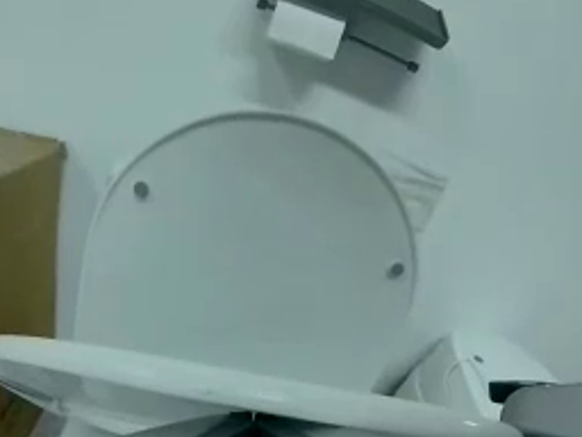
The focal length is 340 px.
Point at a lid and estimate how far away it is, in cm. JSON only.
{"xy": [255, 244], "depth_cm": 34.0}
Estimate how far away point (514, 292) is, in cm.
73.5
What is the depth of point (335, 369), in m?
0.39
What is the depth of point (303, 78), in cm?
54.3
